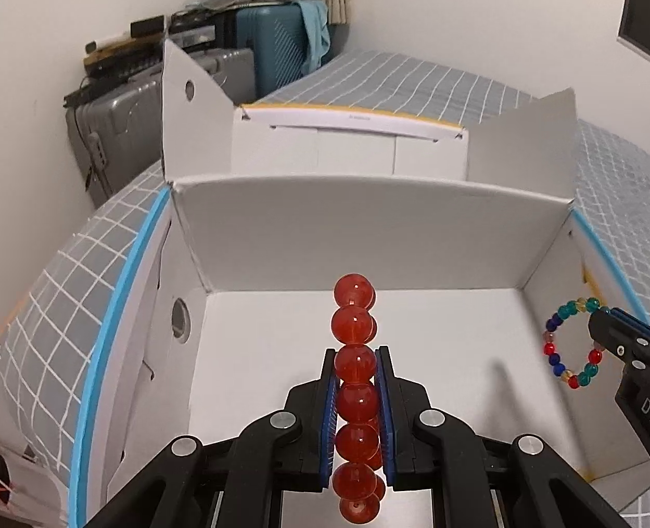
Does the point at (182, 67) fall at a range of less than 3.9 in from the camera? No
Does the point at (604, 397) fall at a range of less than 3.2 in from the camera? No
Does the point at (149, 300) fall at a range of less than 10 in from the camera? Yes
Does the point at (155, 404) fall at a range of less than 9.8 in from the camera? Yes
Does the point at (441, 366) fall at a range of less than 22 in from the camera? Yes
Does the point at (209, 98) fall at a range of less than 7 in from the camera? No
